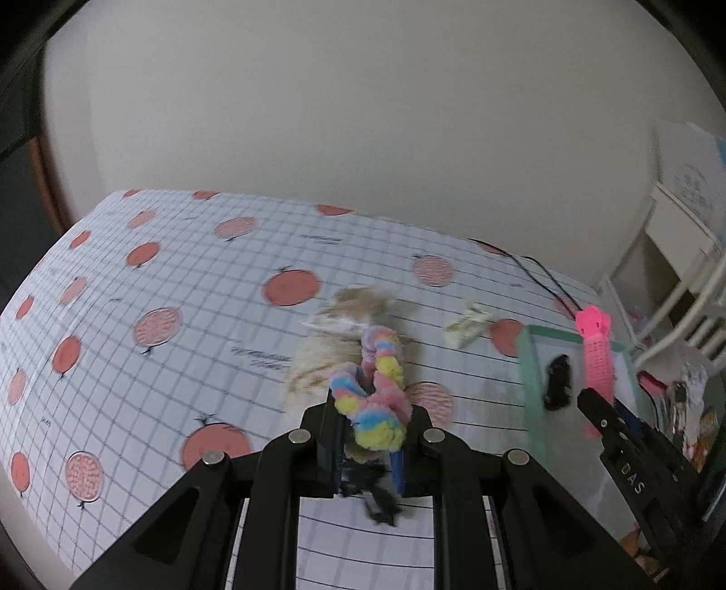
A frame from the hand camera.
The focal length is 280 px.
[INFO] nearer item, the point at (519, 227) vs the point at (439, 459): point at (439, 459)
[INFO] the point at (190, 115) depth estimate (inches): 16.3
[INFO] distance from camera to the point at (282, 92) (inches): 14.9
[INFO] depth reading for the point at (248, 324) (inches): 11.7
